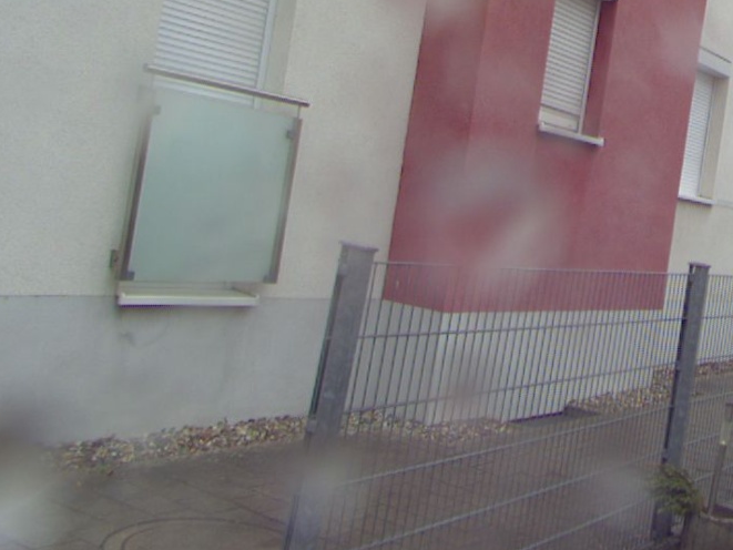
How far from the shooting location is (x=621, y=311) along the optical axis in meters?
9.10

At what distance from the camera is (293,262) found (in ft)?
22.7

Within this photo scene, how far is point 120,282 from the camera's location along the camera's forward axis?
19.4 feet

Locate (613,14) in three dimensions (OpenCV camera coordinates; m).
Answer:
(1.90, -1.96, 8.35)

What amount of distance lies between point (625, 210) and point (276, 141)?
11.3 ft

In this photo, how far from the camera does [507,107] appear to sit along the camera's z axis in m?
7.38

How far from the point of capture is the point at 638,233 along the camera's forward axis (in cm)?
912

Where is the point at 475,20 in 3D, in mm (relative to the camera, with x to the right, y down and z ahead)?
(693, -1600, 7161)

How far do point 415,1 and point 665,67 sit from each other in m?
2.80

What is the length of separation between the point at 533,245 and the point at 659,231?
2.06m

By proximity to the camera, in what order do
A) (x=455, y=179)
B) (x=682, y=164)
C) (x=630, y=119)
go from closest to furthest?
(x=455, y=179)
(x=630, y=119)
(x=682, y=164)

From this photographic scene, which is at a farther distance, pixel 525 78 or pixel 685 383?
pixel 685 383

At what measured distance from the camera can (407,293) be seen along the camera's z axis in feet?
24.4

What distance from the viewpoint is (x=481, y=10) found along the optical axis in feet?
23.4

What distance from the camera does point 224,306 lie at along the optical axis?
6495 mm

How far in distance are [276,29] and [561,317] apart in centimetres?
313

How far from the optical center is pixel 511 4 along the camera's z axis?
7.27m

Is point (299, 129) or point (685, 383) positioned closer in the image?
point (299, 129)

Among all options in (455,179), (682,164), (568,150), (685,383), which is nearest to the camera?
(455,179)

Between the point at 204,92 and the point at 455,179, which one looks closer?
the point at 204,92

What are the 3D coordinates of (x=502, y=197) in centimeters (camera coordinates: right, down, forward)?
(92, -50, 756)

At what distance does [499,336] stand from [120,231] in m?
2.83

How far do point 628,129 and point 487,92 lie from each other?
2006mm
